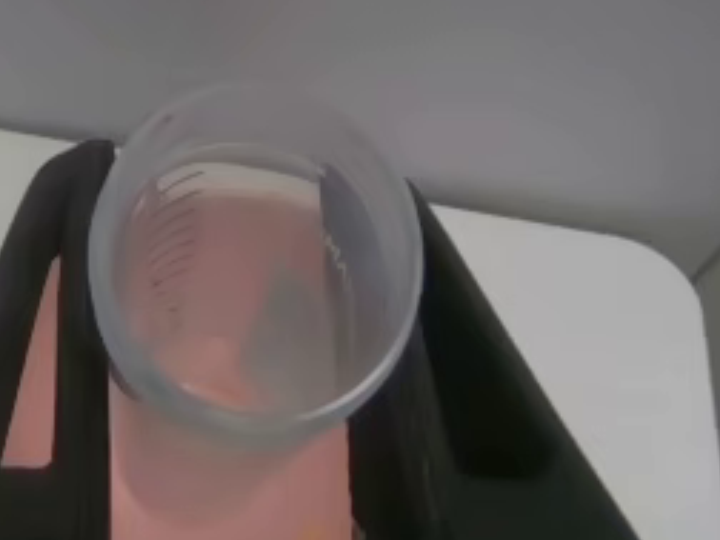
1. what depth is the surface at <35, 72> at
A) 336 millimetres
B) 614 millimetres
A
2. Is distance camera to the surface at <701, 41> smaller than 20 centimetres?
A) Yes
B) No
B
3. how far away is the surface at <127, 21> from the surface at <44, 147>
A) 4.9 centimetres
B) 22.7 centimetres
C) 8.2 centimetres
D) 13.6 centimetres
C
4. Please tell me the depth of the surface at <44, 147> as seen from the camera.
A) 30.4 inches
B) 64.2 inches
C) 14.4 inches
C
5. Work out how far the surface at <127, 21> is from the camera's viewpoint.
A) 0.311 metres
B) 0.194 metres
A
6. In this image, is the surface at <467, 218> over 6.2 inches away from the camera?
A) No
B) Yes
B
